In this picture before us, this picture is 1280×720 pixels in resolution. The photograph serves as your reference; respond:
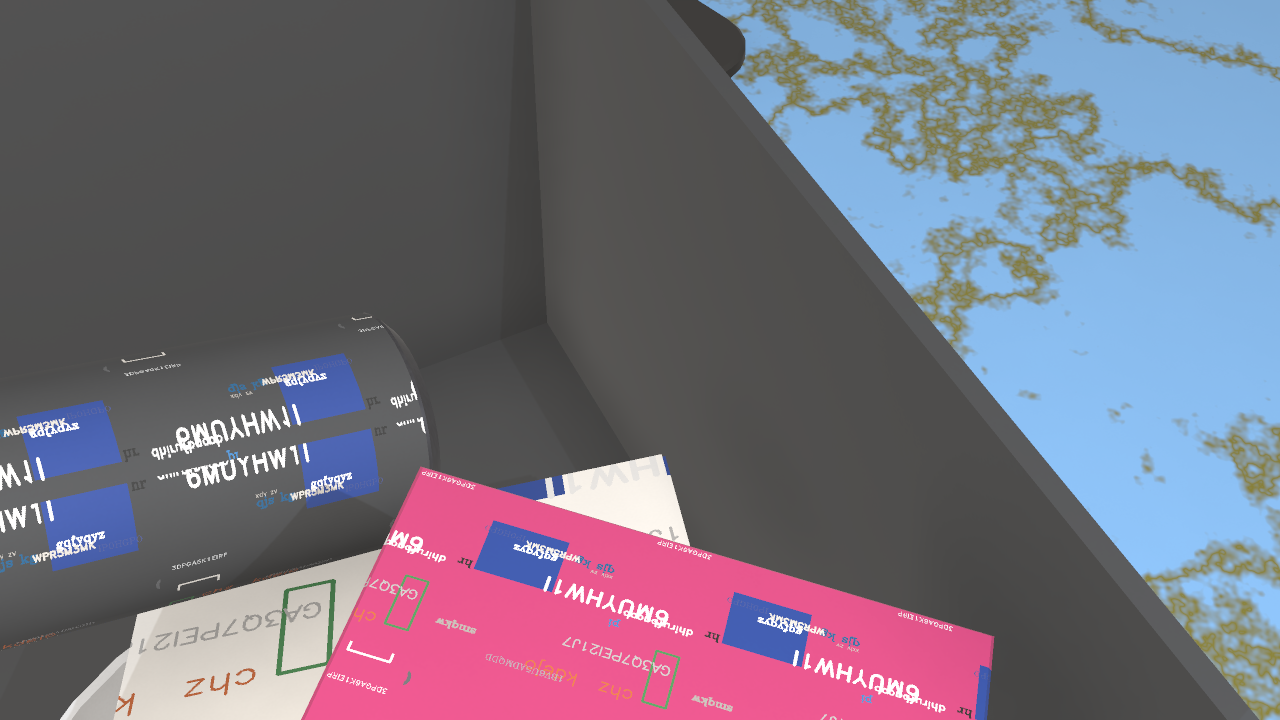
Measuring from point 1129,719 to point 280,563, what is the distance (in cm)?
21.1

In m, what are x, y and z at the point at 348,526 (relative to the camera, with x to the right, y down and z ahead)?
(-0.076, 0.044, 0.389)

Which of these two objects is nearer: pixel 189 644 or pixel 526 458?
pixel 189 644

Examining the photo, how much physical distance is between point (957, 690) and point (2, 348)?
1.108 ft

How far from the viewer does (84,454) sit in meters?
0.351

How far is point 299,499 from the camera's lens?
376mm

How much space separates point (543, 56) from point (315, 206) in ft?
0.307

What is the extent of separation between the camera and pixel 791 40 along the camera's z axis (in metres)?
0.735

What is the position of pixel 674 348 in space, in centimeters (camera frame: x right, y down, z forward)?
(1.1, -0.4, 47.7)

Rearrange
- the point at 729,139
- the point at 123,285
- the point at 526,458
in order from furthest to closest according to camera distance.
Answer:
1. the point at 526,458
2. the point at 123,285
3. the point at 729,139

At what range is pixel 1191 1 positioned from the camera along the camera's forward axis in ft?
2.491

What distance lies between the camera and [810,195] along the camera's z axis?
35.3 cm

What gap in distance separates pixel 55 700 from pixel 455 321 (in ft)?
0.651

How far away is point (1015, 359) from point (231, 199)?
0.316 meters

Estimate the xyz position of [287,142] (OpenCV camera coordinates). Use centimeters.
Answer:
(-11.4, -7.1, 48.2)

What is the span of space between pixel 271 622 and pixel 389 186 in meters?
0.173

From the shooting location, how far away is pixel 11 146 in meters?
0.436

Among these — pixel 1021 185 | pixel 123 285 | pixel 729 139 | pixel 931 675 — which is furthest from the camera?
pixel 1021 185

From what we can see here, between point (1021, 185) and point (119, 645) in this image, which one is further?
point (1021, 185)

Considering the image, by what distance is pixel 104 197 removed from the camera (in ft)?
1.523

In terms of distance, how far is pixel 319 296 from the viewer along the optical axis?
54.0 centimetres

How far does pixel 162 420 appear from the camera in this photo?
0.362 m
